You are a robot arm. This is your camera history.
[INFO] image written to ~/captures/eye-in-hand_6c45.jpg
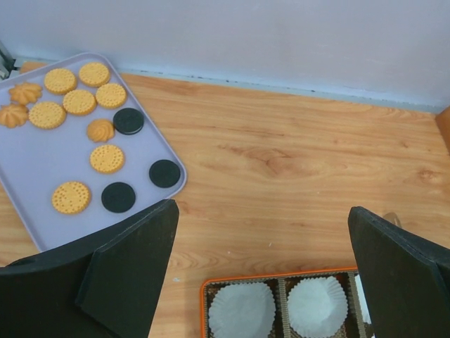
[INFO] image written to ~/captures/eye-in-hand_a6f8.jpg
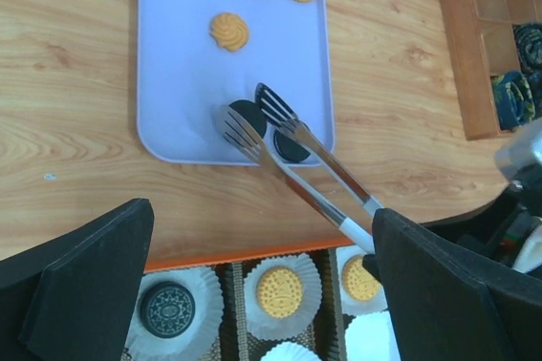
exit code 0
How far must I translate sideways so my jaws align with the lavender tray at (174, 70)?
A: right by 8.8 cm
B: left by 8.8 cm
B
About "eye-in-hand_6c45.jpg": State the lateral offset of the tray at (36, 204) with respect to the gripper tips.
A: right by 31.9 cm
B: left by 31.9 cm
B
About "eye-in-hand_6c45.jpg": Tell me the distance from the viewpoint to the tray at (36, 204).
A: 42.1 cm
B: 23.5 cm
A
